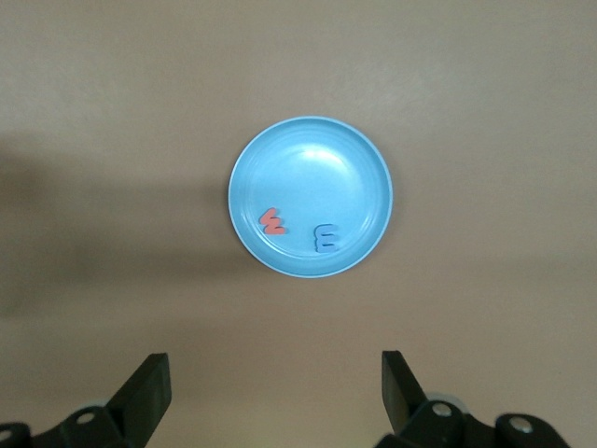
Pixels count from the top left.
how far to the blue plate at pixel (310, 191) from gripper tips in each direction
Right by 0.03m / up by 0.07m / forward by 0.30m.
